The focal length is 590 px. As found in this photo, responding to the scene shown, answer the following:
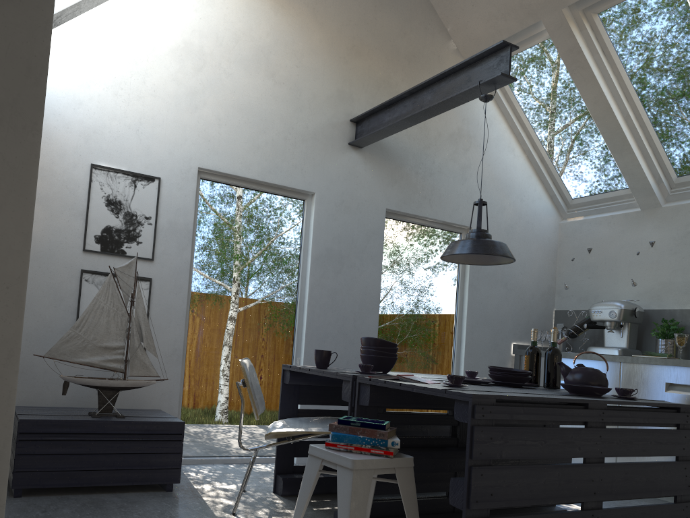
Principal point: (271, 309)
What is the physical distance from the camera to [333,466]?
2.41 m

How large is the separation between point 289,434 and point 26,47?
2153 mm

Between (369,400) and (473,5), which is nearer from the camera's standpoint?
(369,400)

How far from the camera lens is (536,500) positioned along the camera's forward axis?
2398 mm

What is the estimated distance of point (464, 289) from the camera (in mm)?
5422

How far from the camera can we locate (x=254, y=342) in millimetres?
4511

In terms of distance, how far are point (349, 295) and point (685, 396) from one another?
252 centimetres

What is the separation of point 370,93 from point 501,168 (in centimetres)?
158

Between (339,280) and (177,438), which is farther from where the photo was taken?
(339,280)

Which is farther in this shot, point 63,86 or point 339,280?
point 339,280

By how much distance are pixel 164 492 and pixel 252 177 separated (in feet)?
7.65

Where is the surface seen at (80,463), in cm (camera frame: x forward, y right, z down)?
(323, -106, 85)

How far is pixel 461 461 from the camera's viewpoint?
10.2 ft

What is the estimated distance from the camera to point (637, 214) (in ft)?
17.2

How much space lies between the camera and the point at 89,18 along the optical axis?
390 centimetres

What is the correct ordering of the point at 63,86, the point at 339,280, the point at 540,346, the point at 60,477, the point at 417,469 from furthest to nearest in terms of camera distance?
the point at 540,346, the point at 339,280, the point at 63,86, the point at 60,477, the point at 417,469

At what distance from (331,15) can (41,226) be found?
9.46 feet

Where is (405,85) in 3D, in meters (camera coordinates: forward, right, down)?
(5.09, 1.17, -1.93)

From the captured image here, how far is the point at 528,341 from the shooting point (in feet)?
18.8

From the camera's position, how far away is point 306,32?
4.65 meters

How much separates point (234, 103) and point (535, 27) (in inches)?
103

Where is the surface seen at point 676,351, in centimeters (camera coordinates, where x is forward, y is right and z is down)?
(468, 321, 33)

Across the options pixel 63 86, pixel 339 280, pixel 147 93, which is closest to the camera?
pixel 63 86
